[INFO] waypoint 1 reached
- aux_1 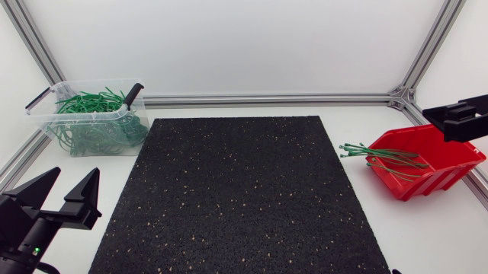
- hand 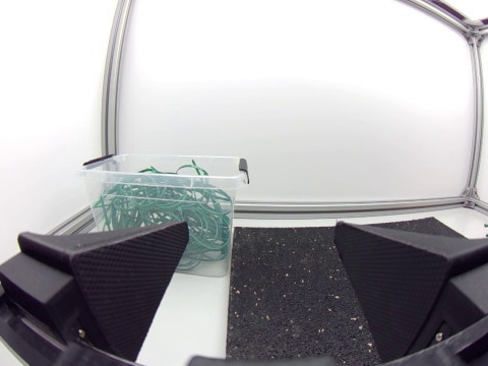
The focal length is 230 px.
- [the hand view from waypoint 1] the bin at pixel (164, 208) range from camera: 32.1 cm
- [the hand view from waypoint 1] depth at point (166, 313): 26.8 cm
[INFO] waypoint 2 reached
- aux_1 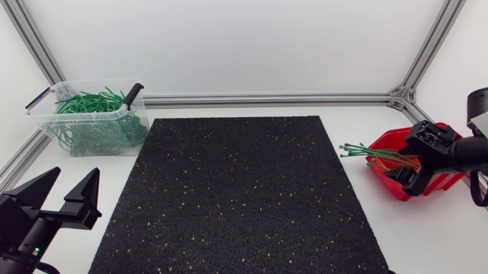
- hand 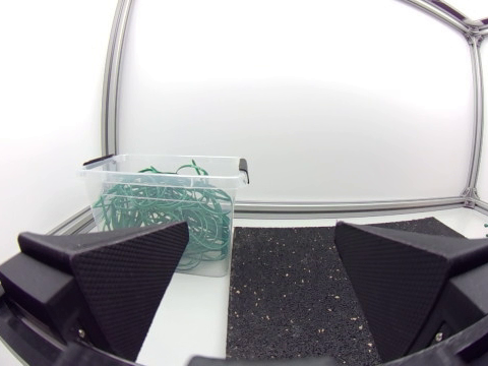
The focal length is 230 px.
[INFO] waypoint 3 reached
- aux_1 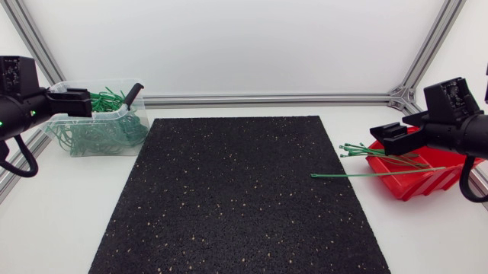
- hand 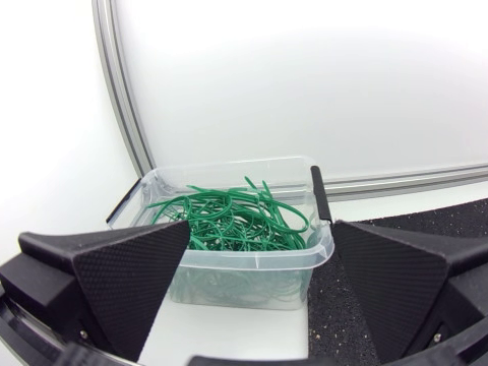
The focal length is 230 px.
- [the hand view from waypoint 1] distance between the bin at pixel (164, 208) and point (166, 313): 15.2 cm
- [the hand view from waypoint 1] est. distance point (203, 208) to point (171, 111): 38.2 cm
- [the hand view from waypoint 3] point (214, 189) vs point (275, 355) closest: Point (275, 355)
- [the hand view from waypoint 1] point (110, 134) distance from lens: 56.0 cm
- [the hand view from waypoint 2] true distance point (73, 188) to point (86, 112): 19.3 cm
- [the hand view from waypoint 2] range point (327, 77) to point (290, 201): 36.9 cm
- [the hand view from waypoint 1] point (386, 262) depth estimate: 5.3 cm
